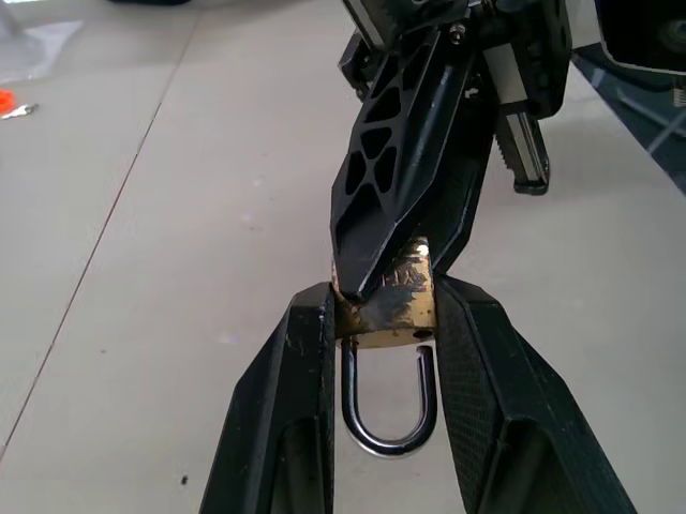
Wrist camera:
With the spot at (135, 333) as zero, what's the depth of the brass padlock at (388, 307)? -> About -130 mm.
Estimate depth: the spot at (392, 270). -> About 97 mm.
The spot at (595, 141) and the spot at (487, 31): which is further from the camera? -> The spot at (595, 141).
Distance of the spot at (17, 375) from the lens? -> About 209 mm.
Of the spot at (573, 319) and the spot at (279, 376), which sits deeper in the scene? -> The spot at (573, 319).
